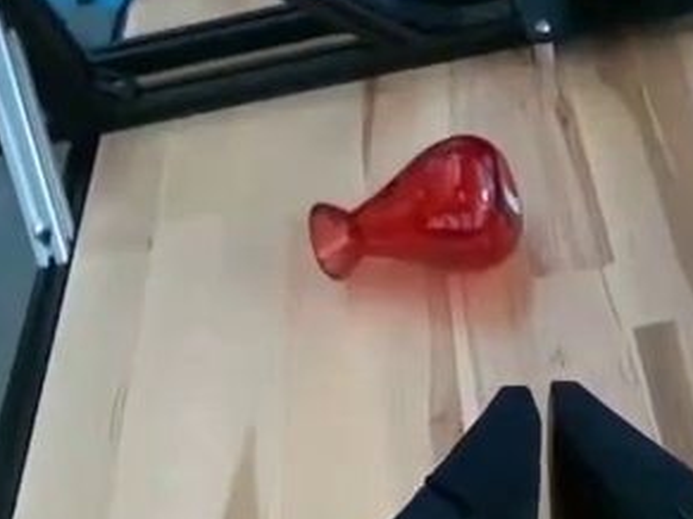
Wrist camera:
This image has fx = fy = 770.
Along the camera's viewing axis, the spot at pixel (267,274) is 45.0cm out.
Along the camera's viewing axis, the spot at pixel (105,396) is 43.3cm out.
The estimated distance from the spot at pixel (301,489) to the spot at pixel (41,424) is 15.6cm.
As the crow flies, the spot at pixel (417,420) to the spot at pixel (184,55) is 33.4cm.
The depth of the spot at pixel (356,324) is 41.2cm.
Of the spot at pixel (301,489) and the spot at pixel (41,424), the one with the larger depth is the spot at pixel (41,424).
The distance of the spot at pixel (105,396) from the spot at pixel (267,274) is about 10.7cm.
